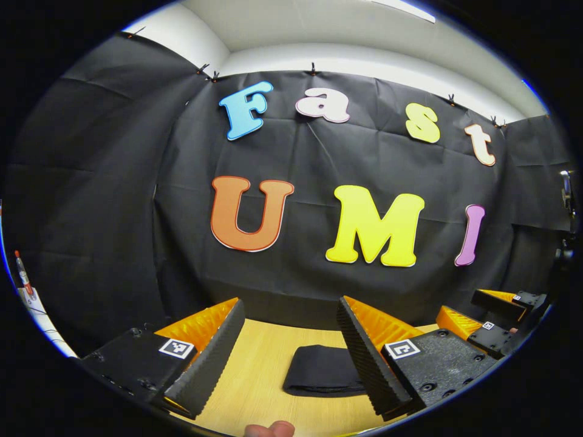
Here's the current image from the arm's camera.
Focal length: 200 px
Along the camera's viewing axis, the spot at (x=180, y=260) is 704 mm out.
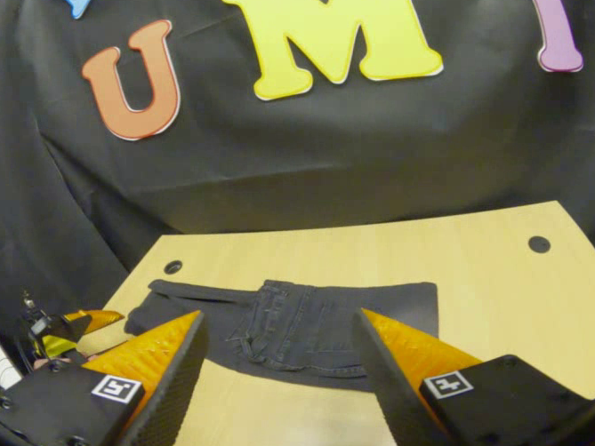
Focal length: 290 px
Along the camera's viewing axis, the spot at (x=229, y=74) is 463 mm out.
